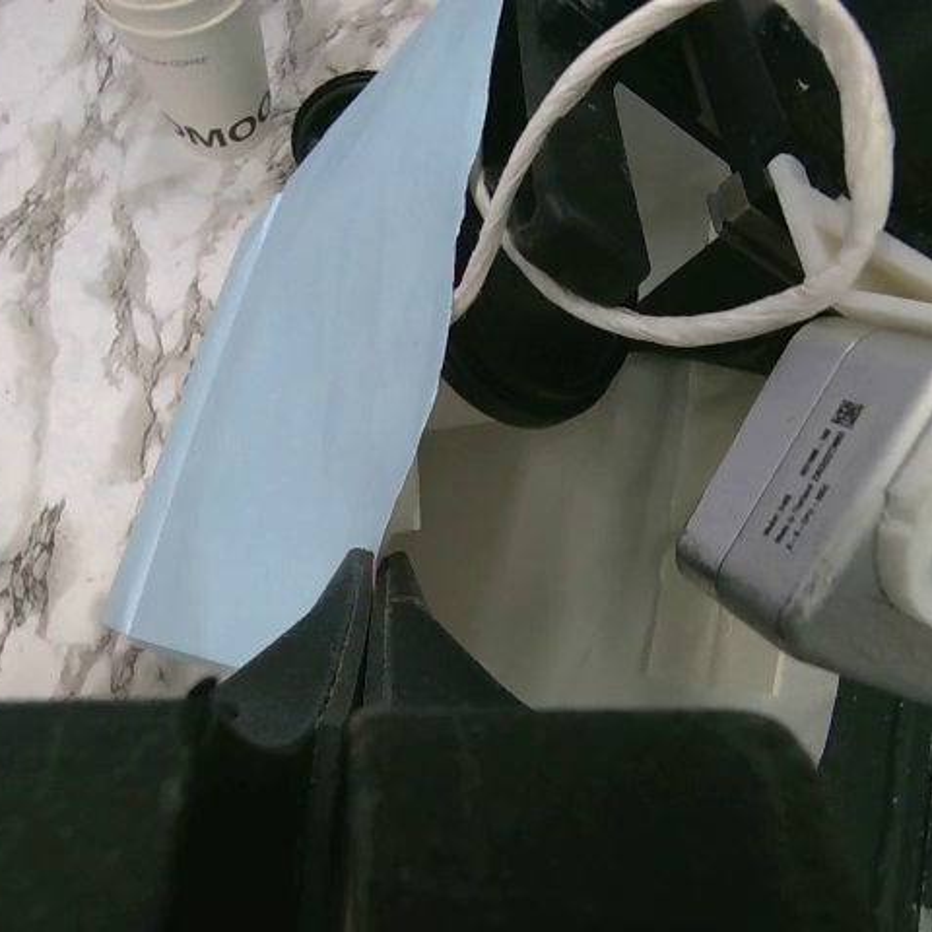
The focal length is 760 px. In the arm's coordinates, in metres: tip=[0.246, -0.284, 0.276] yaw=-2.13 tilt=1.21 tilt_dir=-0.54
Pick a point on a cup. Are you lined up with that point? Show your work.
Cup: pixel (204, 68)
Going straight down, the gripper lands at: (421, 676)
Error right in the picture ≈ -0.112 m
Error up in the picture ≈ 0.307 m
Picture right, in the arm's axes = (cos(yaw), sin(yaw)) = (cos(-2.13), sin(-2.13)) = (-0.531, -0.848)
Picture up, in the arm's axes = (-sin(yaw), cos(yaw)) = (0.848, -0.531)
Move = error right × picture right + error up × picture up = -0.112 × (-0.531, -0.848) + 0.307 × (0.848, -0.531) = (0.320, -0.068) m
Target = tip + move = (0.246, -0.284) + (0.320, -0.068) = (0.566, -0.352) m
Distance to move = √(0.320² + (-0.068)²) = 0.327 m
Lined up (within 0.02 m)? 0.327 ≥ 0.02, so no
